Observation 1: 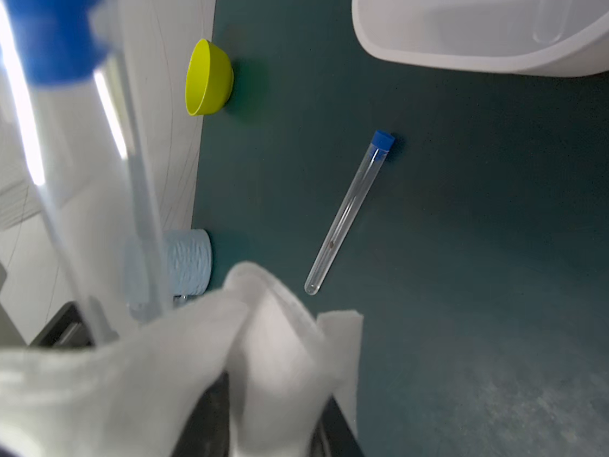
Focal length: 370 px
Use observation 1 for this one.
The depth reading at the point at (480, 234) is twenty-four centimetres.
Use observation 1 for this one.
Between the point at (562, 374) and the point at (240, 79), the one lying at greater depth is the point at (240, 79).
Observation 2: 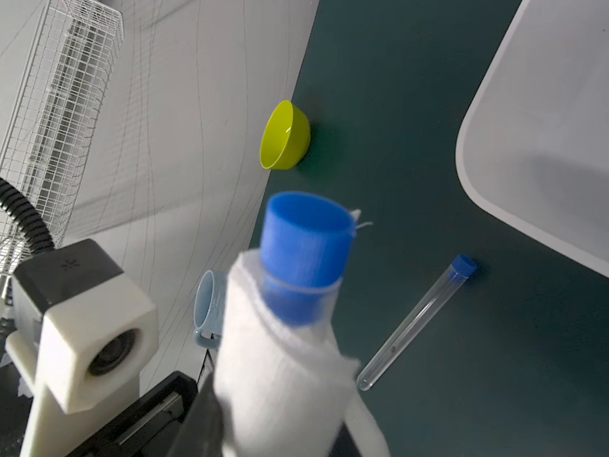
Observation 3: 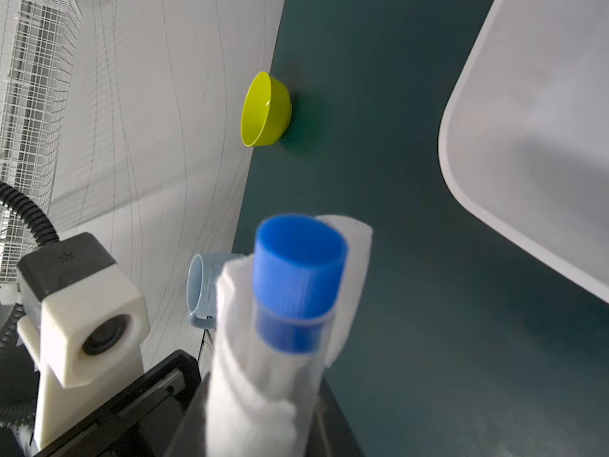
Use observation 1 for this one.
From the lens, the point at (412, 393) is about twenty-eight centimetres away.
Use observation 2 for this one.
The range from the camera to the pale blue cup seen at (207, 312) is fifty-eight centimetres.
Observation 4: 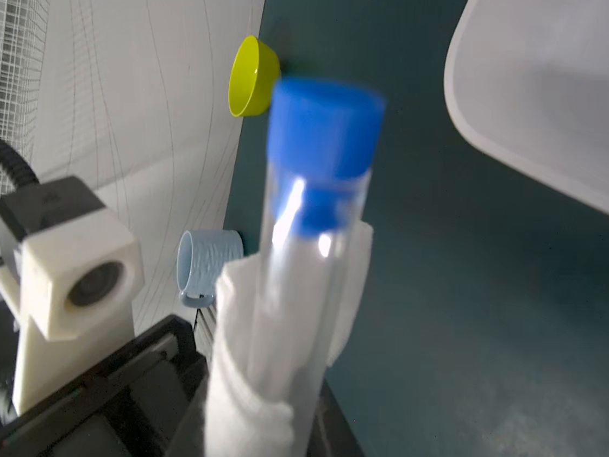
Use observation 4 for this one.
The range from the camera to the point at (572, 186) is sixteen centimetres.
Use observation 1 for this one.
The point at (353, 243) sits thirty-three centimetres from the camera.
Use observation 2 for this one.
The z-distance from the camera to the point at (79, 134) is fifty-six centimetres.
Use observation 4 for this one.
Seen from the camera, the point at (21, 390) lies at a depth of thirteen centimetres.
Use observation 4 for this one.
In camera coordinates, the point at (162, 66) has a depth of fifty-seven centimetres.
